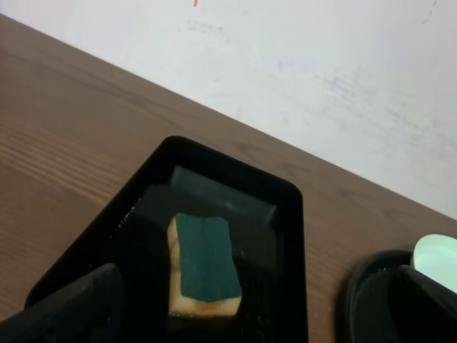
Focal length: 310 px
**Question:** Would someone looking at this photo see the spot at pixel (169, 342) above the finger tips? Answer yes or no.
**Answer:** No

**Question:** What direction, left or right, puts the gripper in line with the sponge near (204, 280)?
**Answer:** Left

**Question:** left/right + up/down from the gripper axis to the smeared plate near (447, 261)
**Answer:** Right 27.2 cm and down 23.3 cm

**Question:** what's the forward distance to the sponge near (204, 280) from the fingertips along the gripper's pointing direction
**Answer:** Around 11.2 cm

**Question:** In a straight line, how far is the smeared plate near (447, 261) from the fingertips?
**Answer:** Around 44.5 cm

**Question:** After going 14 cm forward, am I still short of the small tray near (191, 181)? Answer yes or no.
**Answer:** Yes

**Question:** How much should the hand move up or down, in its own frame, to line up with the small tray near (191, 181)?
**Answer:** Down 11.1 cm

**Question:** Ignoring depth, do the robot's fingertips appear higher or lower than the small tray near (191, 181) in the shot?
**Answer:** Lower

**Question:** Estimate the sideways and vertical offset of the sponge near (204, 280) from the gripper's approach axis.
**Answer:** Left 4.1 cm and down 11.4 cm

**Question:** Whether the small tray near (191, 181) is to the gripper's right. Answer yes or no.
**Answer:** No

